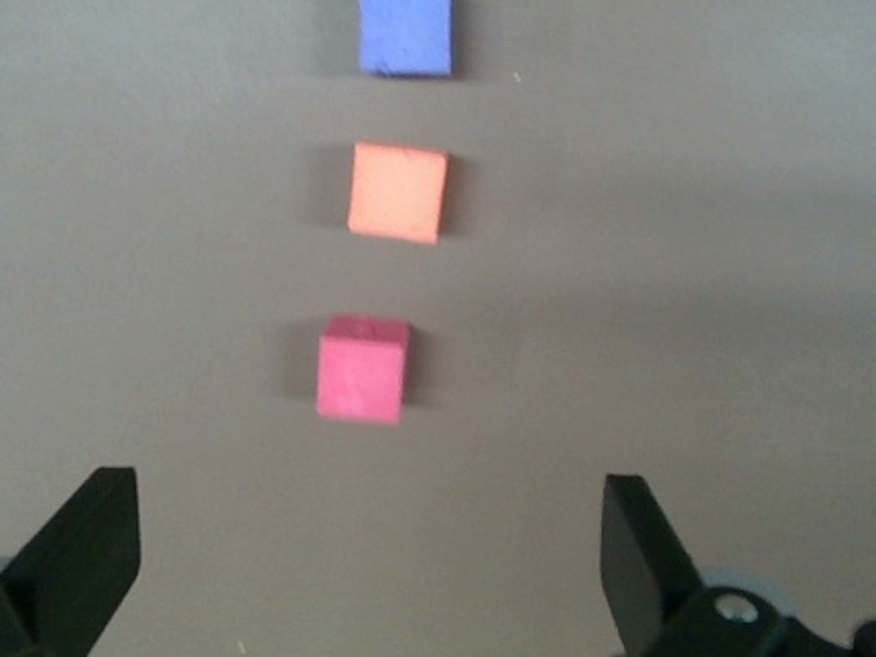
end effector to the orange block seen at x=399, y=182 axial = 384mm
